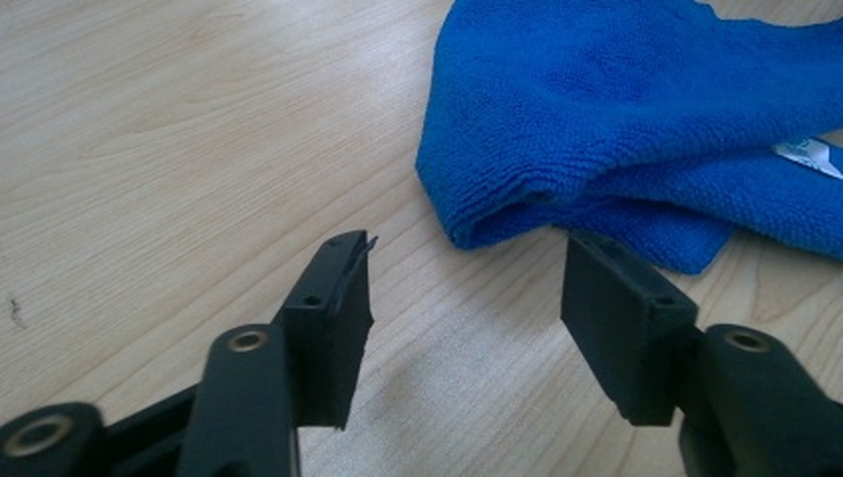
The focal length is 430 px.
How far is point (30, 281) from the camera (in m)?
0.160
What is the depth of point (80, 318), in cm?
15.0
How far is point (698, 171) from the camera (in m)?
0.140
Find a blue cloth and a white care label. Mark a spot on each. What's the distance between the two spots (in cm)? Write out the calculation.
Blue cloth: at (587, 118), depth ≈ 13.8 cm
White care label: at (806, 152), depth ≈ 15.4 cm
Difference across the image ≈ 8.6 cm
Depth difference = 15.4 - 13.8 = 1.6 cm
Total distance = sqrt(difference across the image^2 + depth difference^2) = sqrt(8.6^2 + 1.6^2) = 8.7 cm
